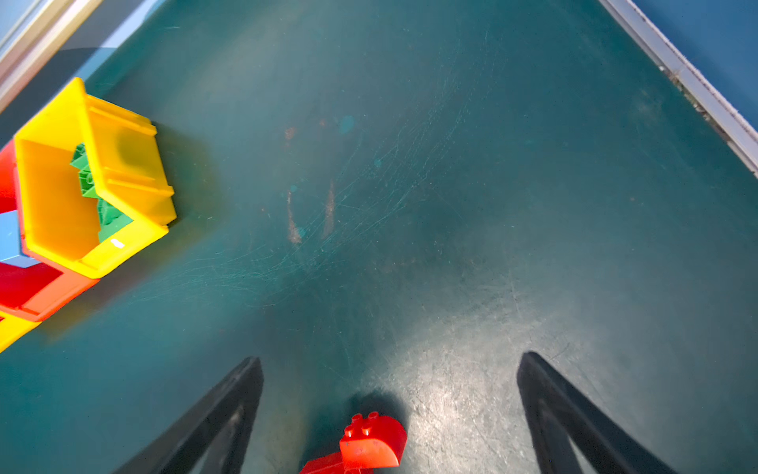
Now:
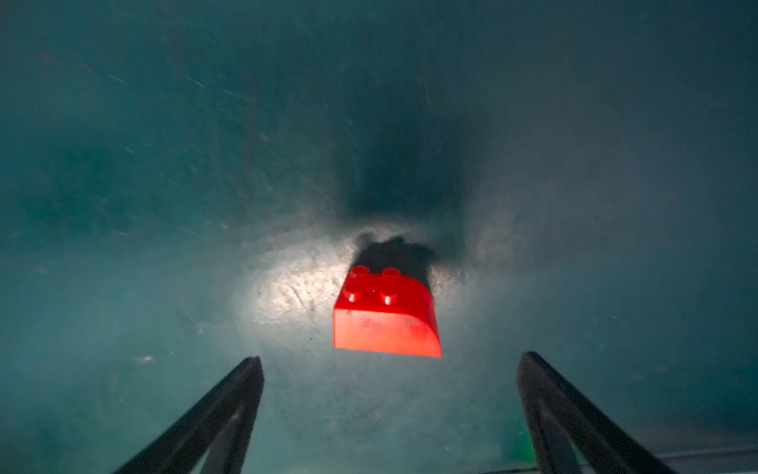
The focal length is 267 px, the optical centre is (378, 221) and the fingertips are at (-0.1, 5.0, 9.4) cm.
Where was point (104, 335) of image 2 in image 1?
out of view
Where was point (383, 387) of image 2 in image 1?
out of view
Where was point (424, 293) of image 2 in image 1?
[395, 425]
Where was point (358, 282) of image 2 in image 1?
[355, 424]
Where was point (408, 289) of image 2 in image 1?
[382, 423]
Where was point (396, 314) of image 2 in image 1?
[370, 439]
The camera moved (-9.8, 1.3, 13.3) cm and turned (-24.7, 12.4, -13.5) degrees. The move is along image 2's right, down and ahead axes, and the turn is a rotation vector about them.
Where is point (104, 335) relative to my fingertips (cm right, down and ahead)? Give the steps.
In image 1: out of view, so can't triangulate
Estimated depth: about 16.5 cm
Right of the camera: about -17.1 cm
Down from the camera: about 6.6 cm
From the fingertips = (right, down, depth) - fingertips = (-17.1, 6.6, 16.5) - (-0.1, 5.0, 9.4) = (-17.0, 1.6, 7.1) cm
Between the fingers? no
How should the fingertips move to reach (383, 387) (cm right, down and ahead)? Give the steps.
In image 1: out of view, so can't triangulate
Estimated depth: about 16.1 cm
Right of the camera: about 0.3 cm
Down from the camera: about 9.4 cm
From the fingertips = (right, down, depth) - fingertips = (0.3, 9.4, 16.1) - (-0.1, 5.0, 9.4) = (0.4, 4.4, 6.7) cm
Between the fingers? no
